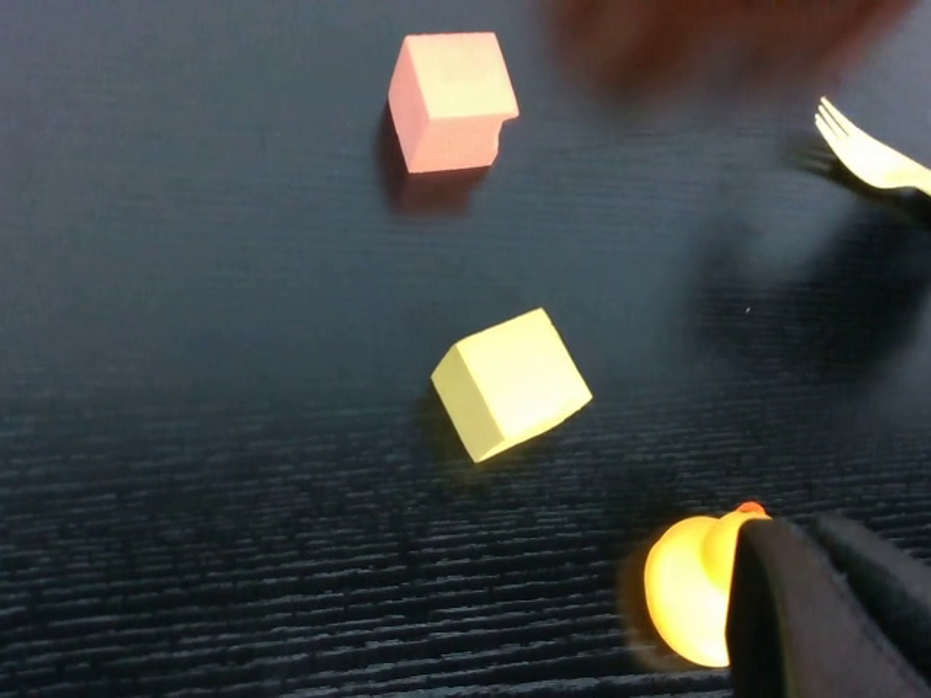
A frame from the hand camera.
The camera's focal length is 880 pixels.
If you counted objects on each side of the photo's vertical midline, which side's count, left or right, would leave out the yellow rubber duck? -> left
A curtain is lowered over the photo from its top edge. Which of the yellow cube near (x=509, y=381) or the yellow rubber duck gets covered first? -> the yellow cube
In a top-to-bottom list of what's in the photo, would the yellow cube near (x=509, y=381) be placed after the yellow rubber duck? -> no
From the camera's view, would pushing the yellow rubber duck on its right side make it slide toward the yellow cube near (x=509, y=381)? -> yes
